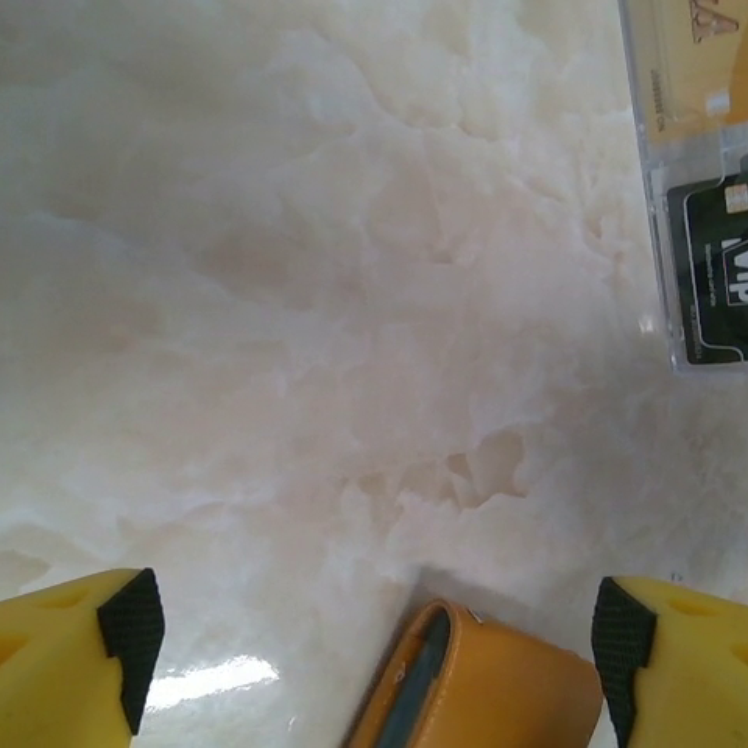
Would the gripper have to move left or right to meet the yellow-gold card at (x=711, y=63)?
right
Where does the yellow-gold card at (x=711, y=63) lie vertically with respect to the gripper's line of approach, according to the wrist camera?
up by 79 mm
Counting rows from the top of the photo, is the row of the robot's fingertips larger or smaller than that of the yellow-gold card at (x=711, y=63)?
larger
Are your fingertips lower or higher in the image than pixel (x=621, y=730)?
higher
